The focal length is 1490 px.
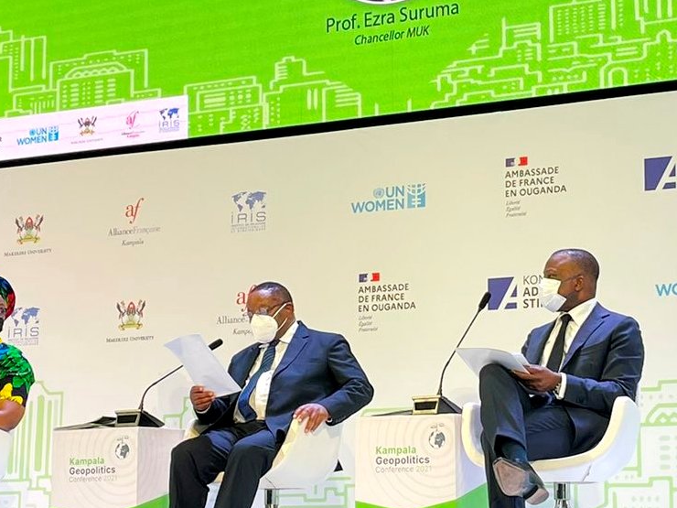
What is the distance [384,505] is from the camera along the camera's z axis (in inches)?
181

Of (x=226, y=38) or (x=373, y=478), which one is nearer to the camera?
(x=373, y=478)

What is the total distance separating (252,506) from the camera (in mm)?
5216

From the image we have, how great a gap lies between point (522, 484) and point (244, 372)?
4.09ft

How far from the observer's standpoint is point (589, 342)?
447 cm

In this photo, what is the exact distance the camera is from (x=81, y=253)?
19.2ft

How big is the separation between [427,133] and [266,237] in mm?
726

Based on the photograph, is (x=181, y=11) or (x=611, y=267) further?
(x=181, y=11)

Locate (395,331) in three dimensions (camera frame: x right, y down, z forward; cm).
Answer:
(20, 27, 518)

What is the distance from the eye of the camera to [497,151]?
16.6ft

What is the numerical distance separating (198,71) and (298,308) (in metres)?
1.13

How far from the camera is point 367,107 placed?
5502 millimetres

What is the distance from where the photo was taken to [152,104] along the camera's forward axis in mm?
5961

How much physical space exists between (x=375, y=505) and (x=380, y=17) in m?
1.89

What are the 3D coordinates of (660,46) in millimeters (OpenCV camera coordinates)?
(1099, -708, 4986)

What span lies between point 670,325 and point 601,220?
1.37 ft

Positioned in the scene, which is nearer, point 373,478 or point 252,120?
point 373,478

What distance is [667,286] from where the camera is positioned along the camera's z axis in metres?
4.75

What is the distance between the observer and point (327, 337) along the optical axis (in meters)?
4.97

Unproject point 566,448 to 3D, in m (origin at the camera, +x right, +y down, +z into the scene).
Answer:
(0.67, 0.57, 4.34)

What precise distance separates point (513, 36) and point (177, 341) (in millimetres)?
1630
